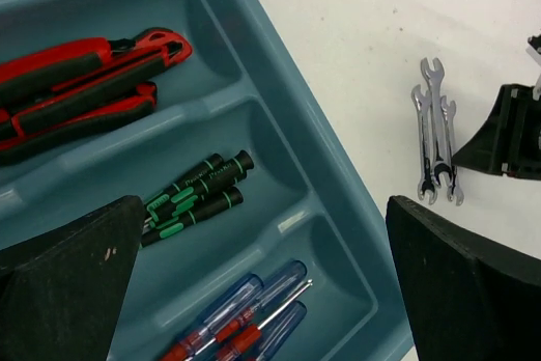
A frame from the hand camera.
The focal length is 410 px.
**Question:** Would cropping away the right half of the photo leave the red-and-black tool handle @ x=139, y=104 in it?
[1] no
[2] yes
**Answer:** [2]

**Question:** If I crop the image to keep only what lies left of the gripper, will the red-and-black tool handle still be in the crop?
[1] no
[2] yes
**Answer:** [2]

